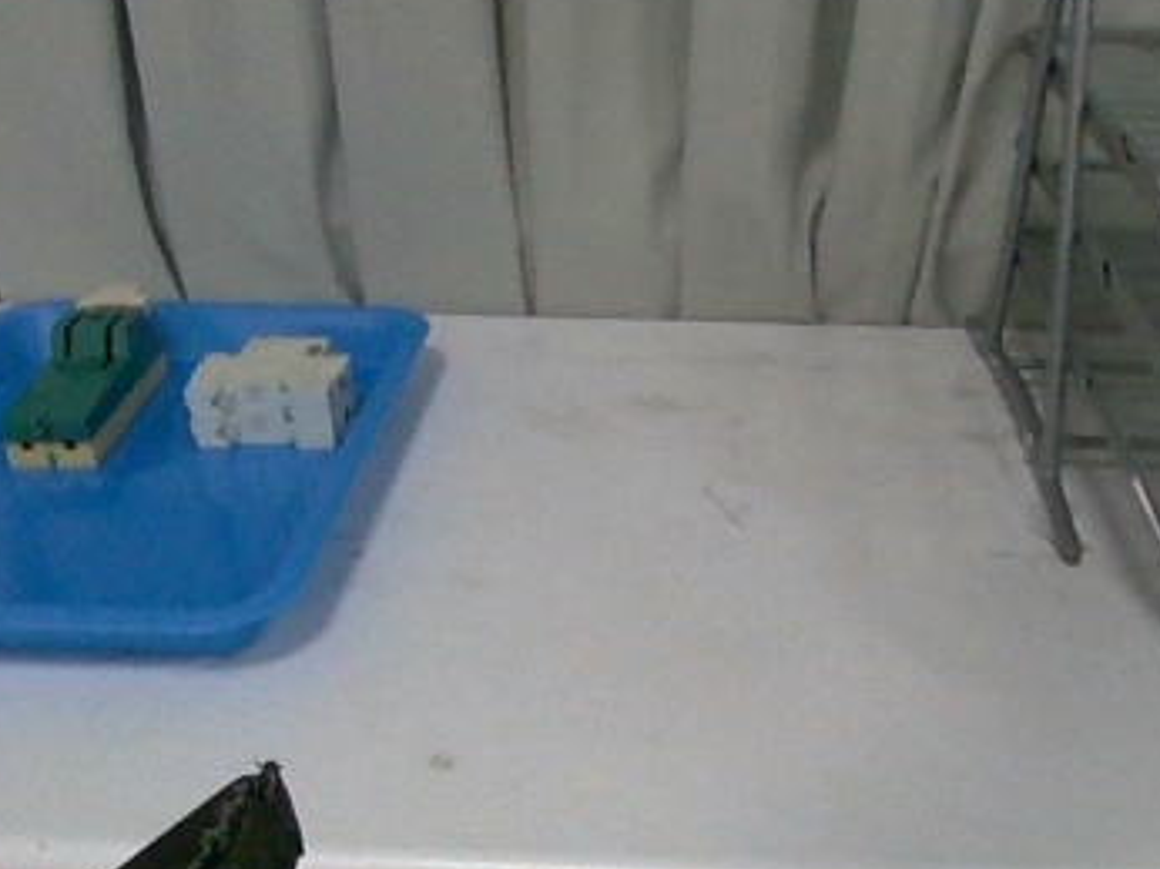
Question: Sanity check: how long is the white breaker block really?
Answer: 0.084 metres end to end.

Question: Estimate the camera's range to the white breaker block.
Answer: About 0.678 metres from the camera.

